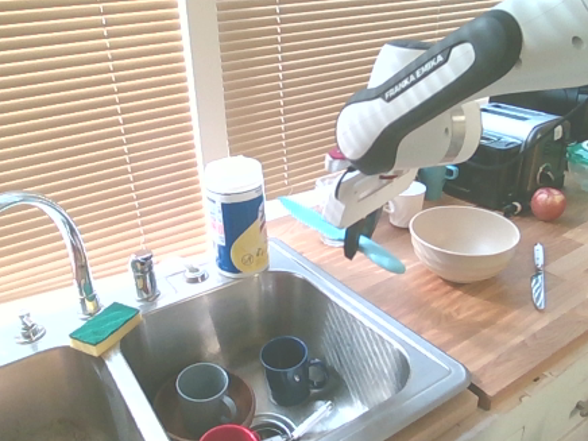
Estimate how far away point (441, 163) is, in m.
0.653
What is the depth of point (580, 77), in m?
0.457
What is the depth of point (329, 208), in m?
0.752
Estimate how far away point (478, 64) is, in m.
0.470
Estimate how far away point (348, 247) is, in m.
0.864
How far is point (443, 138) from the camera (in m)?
0.617
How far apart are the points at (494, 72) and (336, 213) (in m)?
0.326
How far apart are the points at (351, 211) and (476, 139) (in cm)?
19.7
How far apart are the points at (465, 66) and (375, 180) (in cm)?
29.9
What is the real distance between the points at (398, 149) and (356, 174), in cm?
15.5
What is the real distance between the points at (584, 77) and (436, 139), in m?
0.178
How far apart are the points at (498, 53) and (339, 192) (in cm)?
31.6
